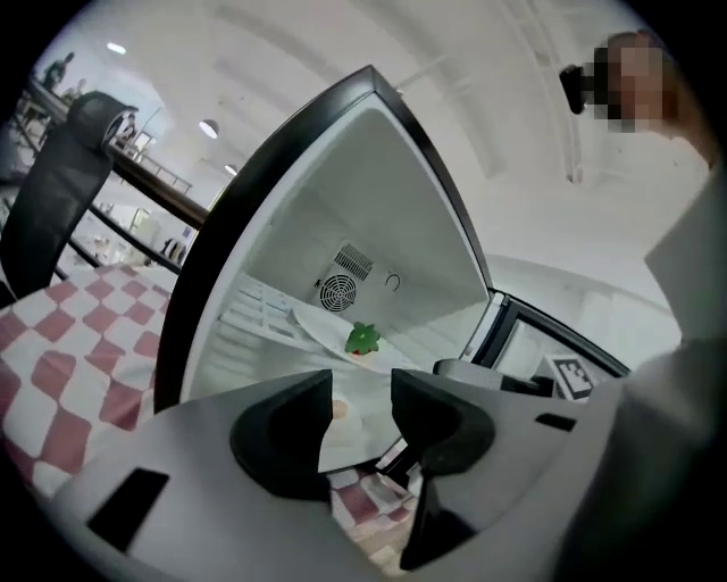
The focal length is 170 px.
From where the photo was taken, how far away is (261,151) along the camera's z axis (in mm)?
69

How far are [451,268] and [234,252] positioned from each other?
0.286m

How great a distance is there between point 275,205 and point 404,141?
0.110 metres

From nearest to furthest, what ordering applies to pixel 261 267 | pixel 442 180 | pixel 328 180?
1. pixel 442 180
2. pixel 328 180
3. pixel 261 267

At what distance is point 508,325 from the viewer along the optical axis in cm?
25.3

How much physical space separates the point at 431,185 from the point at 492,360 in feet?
0.982

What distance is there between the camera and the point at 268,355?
0.309 meters

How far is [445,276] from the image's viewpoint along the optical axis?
308 millimetres

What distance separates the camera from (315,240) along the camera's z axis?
0.296 m

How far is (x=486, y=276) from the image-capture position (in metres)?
0.247

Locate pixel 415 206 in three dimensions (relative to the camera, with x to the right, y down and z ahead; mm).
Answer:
(59, -94, 179)

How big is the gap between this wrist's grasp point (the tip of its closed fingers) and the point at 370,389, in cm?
33.4

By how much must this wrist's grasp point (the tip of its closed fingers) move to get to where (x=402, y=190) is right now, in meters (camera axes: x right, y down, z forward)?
(0.034, -0.159, 0.056)

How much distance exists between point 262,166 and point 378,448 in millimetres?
474

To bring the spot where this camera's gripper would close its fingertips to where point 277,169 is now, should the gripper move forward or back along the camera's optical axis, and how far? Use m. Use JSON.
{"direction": "back", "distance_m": 0.033}

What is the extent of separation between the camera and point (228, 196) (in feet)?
0.225

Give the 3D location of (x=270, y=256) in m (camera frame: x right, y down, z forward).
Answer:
(-0.155, -0.056, 0.265)

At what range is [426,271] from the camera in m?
0.337

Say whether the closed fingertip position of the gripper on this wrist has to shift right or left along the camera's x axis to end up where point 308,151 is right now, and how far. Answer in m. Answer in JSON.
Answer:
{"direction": "left", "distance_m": 0.039}

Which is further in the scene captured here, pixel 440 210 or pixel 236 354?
pixel 236 354

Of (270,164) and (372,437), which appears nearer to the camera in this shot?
(270,164)

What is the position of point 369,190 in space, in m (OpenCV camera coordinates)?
(0.008, -0.124, 0.197)

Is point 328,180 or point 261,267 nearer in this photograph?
point 328,180

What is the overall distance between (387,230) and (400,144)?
0.161 metres

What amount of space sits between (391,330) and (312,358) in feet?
0.660

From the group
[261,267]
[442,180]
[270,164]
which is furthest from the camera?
[261,267]

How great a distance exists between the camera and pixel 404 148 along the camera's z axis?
0.115m
